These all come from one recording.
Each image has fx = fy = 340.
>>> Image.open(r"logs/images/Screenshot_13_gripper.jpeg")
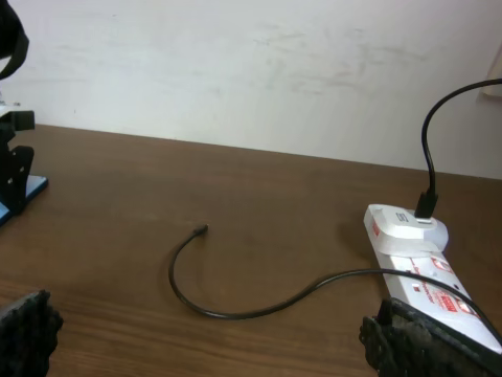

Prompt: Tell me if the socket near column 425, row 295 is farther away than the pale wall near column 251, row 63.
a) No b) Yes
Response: a

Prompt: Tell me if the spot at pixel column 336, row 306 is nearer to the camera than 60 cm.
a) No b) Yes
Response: b

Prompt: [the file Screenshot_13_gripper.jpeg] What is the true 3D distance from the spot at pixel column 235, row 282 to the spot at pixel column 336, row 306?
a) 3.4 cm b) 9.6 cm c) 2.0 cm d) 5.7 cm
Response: b

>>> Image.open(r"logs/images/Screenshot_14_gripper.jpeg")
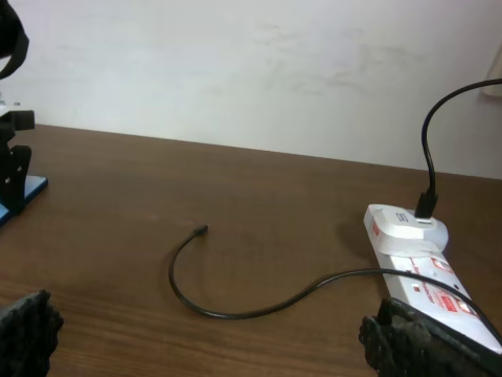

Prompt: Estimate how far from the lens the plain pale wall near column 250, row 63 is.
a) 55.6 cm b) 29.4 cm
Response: a

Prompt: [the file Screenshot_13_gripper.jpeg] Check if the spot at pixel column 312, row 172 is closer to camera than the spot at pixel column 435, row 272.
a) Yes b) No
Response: b

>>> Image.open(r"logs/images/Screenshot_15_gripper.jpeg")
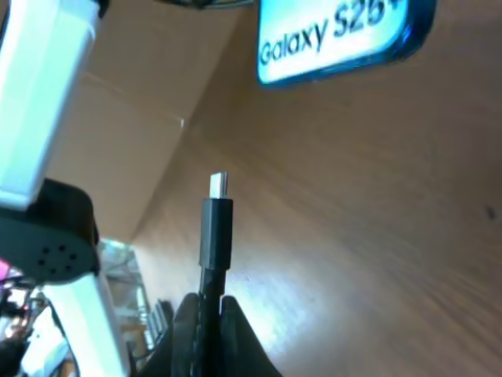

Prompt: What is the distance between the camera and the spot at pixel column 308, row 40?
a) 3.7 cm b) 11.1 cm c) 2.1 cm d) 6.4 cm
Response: b

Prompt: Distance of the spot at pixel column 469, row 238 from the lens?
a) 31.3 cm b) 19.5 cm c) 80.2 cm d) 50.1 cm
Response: a

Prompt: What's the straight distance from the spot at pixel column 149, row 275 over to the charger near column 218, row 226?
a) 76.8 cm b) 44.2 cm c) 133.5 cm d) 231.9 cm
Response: a

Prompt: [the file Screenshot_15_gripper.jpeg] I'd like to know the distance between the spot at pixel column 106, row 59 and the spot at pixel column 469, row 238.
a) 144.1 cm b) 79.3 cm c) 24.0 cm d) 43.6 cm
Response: b

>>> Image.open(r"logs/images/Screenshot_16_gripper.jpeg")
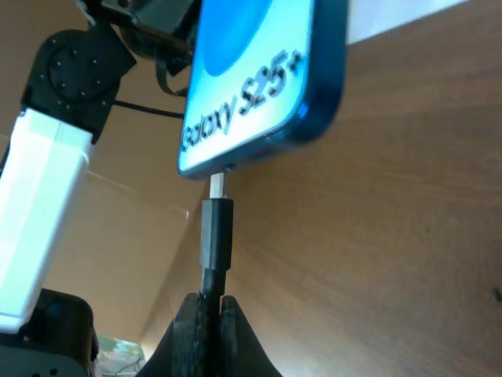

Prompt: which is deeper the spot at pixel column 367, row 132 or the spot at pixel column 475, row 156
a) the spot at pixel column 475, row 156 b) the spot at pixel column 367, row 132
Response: b

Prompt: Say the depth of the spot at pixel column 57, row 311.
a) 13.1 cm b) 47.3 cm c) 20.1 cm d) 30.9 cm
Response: d

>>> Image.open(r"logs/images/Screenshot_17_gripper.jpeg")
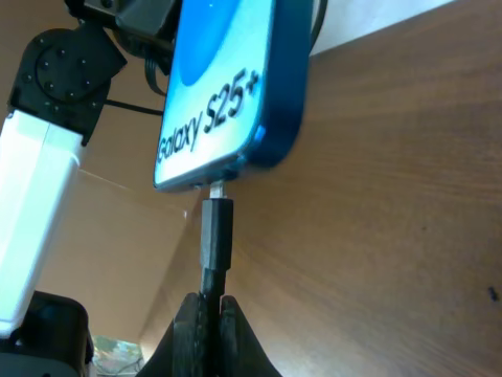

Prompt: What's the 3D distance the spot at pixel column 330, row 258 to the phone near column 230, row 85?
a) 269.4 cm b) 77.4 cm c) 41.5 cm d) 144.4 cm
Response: c

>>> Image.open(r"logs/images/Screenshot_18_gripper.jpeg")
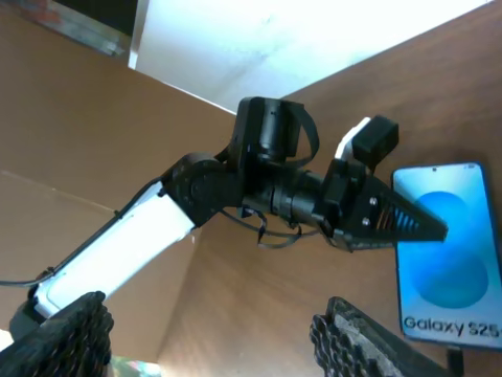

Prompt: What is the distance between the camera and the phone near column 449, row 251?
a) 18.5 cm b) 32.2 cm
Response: b

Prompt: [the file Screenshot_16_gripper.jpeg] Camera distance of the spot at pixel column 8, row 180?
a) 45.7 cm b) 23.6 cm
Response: b

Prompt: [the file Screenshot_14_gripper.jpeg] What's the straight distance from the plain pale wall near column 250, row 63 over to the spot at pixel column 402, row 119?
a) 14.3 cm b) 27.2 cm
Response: b

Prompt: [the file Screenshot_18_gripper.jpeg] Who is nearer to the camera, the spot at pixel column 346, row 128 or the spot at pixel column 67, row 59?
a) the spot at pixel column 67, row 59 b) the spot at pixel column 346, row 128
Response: b

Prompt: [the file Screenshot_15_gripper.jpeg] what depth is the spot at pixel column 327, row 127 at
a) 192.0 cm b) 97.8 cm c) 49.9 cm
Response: c

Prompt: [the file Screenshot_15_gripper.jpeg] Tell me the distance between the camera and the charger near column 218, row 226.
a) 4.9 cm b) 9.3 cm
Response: b

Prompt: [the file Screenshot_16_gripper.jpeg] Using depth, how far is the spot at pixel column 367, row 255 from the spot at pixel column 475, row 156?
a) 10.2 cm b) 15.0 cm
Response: b

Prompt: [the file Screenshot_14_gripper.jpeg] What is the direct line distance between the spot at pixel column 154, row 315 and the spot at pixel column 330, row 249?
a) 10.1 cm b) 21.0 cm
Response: b

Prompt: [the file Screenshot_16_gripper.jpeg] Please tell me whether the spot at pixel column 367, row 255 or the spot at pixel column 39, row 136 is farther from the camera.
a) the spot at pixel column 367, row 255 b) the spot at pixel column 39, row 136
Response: a

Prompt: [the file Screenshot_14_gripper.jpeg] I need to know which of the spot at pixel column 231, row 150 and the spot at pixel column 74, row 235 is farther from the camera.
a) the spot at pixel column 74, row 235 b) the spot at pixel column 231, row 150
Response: b

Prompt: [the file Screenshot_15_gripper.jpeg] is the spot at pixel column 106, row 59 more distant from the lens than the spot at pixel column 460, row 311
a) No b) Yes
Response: b

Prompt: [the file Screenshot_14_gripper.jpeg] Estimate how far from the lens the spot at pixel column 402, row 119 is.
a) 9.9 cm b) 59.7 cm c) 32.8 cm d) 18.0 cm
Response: b

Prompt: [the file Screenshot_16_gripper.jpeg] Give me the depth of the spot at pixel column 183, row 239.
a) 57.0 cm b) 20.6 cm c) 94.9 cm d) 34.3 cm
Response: c

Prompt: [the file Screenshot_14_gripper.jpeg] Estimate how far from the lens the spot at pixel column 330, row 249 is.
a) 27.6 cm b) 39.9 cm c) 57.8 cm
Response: b

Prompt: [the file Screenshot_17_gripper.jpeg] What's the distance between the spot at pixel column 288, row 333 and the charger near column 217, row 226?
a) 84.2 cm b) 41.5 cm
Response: b

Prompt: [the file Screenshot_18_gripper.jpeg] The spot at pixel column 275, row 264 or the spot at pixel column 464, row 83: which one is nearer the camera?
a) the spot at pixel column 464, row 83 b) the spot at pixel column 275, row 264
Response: a

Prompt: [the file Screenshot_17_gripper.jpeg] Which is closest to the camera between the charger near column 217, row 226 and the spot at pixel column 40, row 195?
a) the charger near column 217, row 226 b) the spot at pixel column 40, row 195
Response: a

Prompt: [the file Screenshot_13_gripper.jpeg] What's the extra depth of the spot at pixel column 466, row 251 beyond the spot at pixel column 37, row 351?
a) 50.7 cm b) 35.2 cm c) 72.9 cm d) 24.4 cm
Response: b

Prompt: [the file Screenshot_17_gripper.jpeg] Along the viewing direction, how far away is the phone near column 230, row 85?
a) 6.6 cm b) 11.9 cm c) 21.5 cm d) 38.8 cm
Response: a

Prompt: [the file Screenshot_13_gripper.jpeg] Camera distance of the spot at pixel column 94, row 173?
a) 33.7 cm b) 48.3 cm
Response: b

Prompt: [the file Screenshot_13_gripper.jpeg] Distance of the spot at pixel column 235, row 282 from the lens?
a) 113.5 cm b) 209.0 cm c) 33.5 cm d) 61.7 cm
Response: c

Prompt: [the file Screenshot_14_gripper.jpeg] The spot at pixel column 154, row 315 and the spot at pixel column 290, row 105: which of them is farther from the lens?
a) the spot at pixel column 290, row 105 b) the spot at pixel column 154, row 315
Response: a

